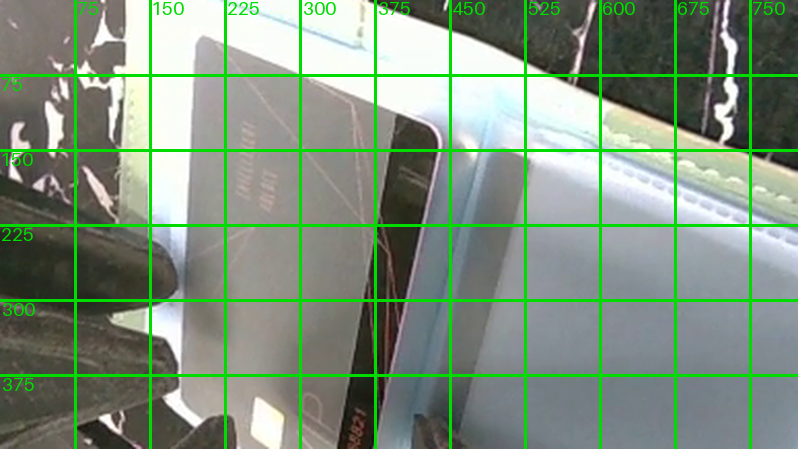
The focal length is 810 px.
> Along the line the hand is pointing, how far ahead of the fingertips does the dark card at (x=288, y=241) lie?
about 2.6 cm
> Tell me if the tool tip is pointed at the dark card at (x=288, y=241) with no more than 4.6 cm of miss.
yes
